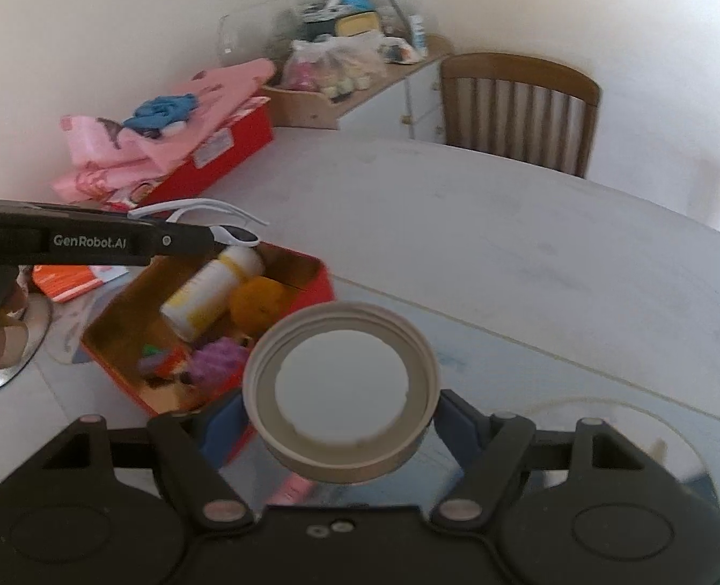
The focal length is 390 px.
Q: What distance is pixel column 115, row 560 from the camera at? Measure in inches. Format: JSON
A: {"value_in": 1.5}
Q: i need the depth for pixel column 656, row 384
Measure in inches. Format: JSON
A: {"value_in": 10.5}
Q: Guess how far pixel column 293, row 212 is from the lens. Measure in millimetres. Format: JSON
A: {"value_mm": 509}
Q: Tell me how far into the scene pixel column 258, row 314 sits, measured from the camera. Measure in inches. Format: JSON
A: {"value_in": 12.6}
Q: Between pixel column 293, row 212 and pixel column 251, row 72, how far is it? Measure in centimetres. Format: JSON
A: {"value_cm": 30.0}
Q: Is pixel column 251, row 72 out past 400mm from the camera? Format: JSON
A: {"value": true}
